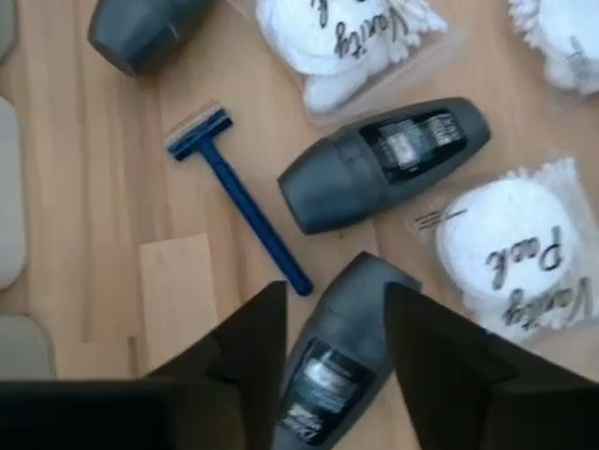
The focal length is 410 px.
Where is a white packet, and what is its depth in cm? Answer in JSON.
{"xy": [526, 255], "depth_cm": 19.1}
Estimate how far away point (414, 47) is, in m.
0.228
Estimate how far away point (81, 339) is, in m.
0.232
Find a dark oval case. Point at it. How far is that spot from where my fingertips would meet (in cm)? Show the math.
Where the fingertips would meet: at (339, 303), depth ≈ 11.0 cm
Dark oval case: at (338, 349), depth ≈ 18.1 cm
Ahead = object depth − fingertip depth = 18.1 − 11.0 = 7.1 cm
Right of the fingertips ≈ 0.7 cm
Down from the fingertips ≈ 3.3 cm
Straight-line distance = √(ahead² + right² + down²) = √(7.1² + 0.7² + 3.3²) = 7.9 cm
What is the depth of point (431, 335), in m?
0.076
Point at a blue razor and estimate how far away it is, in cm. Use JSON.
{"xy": [251, 212], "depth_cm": 22.0}
